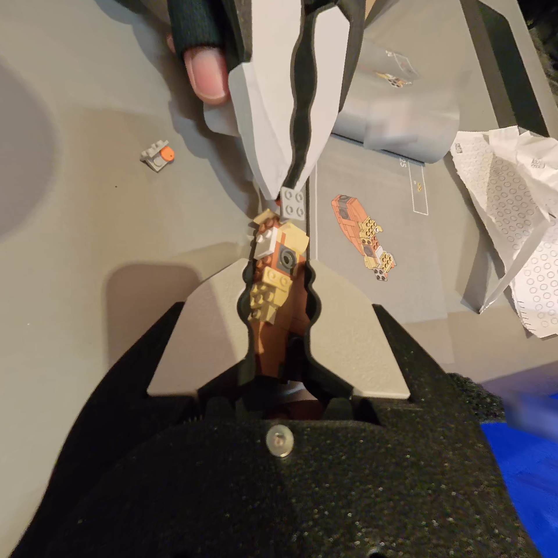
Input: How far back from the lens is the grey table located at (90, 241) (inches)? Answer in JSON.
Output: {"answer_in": 5.0}
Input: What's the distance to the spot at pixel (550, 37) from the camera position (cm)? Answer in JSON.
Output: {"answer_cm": 305.1}
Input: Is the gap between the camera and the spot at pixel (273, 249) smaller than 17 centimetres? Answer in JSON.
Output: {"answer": true}
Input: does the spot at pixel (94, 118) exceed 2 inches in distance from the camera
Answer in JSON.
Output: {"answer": true}
